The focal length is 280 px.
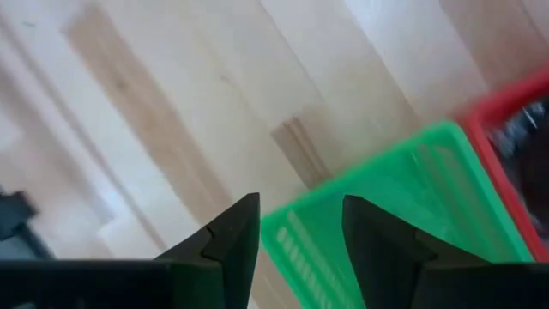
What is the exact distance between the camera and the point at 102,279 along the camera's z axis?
3.5cm

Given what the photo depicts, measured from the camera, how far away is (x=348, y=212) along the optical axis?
97mm

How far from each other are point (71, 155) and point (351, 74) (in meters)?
0.230

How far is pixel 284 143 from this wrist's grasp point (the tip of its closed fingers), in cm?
9.3

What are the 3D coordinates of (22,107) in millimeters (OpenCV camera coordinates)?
(-208, -39, 227)

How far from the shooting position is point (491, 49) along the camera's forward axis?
0.167 metres

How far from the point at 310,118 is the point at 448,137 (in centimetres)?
8.7

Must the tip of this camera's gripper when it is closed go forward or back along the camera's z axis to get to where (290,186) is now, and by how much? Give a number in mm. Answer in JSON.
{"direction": "forward", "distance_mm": 94}

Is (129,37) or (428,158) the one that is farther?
(129,37)

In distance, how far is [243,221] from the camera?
78 millimetres

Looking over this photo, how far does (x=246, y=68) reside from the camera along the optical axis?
192 mm

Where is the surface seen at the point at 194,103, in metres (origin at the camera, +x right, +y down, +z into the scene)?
(-0.059, -0.038, 0.203)

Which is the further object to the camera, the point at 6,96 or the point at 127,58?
the point at 6,96

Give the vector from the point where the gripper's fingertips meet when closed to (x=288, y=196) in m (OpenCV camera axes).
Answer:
(-0.001, 0.011, 0.096)

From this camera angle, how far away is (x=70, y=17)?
20.5 cm

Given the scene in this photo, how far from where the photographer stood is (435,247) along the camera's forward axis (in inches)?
2.52

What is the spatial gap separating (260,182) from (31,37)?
209 mm

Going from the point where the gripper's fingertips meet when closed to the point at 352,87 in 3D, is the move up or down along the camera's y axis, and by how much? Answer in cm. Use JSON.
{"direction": "up", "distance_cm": 6.4}

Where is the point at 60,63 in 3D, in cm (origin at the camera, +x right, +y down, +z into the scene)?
(-16.7, -7.1, 21.4)

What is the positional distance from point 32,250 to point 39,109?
132 millimetres

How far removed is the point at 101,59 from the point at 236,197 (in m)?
0.145

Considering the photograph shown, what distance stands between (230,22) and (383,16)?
0.325 ft

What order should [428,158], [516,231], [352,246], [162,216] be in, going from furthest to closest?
[162,216]
[428,158]
[516,231]
[352,246]

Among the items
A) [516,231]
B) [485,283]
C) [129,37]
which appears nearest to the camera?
[485,283]

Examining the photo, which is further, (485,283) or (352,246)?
(352,246)

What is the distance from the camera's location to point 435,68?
0.568 feet

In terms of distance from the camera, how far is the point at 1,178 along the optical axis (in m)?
0.244
